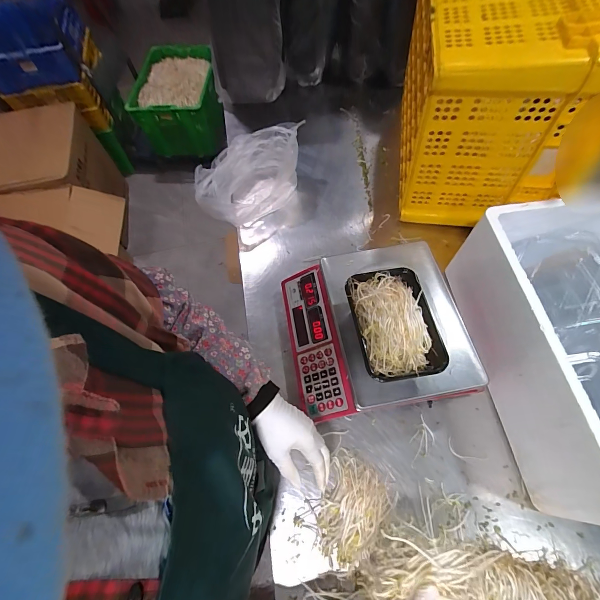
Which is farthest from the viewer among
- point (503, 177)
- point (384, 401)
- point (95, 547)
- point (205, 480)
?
point (503, 177)

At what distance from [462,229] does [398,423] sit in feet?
1.627

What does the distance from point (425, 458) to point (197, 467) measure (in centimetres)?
44.2

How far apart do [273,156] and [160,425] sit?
2.526ft

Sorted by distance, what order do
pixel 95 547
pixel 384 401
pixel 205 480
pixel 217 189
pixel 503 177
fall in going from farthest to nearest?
1. pixel 217 189
2. pixel 503 177
3. pixel 384 401
4. pixel 205 480
5. pixel 95 547

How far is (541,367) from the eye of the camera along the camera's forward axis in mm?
470

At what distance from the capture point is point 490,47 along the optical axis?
0.519 m

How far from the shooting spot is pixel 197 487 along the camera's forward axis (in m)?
0.282

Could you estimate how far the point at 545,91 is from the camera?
509 millimetres

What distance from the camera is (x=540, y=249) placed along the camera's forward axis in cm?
65.0

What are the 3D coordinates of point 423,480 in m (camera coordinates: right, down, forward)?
(0.213, 0.310, 0.555)

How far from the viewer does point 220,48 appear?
2.715 feet

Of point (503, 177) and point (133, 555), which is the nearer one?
point (133, 555)

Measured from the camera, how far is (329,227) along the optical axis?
80.8 centimetres

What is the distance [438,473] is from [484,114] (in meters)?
0.629

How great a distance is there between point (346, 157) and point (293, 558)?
0.935 metres

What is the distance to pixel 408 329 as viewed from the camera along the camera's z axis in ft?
1.594

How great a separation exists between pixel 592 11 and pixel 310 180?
0.591 metres

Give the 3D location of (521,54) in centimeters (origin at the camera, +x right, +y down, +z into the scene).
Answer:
(34.3, -38.1, 50.0)

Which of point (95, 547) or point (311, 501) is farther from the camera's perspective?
point (311, 501)

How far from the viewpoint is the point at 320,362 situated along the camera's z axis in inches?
23.34

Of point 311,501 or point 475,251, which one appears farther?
point 475,251

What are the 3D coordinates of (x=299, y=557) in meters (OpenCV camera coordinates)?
(-0.001, 0.406, 0.509)
